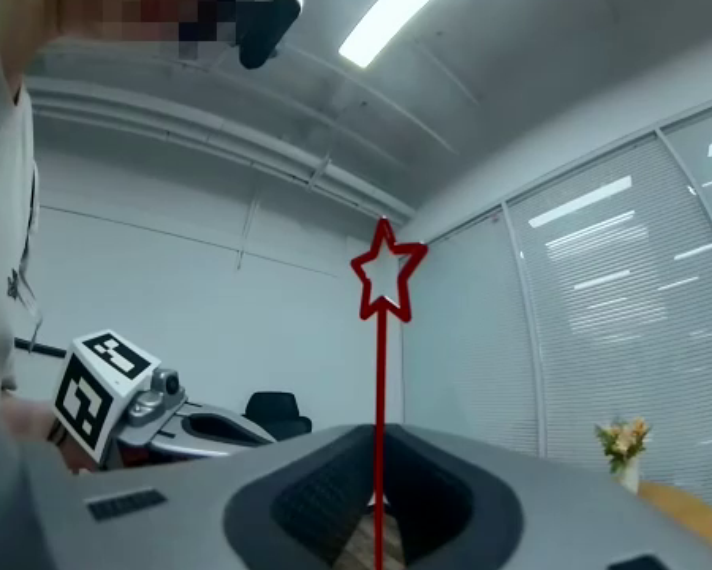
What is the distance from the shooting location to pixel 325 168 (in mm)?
1684

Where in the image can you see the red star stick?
(380,428)

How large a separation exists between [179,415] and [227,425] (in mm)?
44

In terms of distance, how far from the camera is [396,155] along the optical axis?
7.842 ft

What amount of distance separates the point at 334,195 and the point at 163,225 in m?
1.360

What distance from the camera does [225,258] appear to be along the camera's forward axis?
67.21 inches

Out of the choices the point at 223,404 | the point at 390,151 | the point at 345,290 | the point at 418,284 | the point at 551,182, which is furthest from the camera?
the point at 390,151

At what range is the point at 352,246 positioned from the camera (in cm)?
238.2

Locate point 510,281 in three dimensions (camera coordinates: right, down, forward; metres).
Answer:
(0.960, -0.038, 1.324)

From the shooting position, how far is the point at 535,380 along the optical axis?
40.74 inches

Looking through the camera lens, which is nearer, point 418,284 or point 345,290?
point 418,284

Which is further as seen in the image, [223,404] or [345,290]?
[345,290]

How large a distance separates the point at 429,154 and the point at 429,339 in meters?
1.830

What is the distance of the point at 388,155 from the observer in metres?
2.229

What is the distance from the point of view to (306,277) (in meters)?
2.016

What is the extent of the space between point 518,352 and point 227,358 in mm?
1862

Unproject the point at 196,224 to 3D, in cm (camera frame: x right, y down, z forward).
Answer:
(-121.8, -48.1, 165.7)

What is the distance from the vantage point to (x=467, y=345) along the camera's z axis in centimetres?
146.4
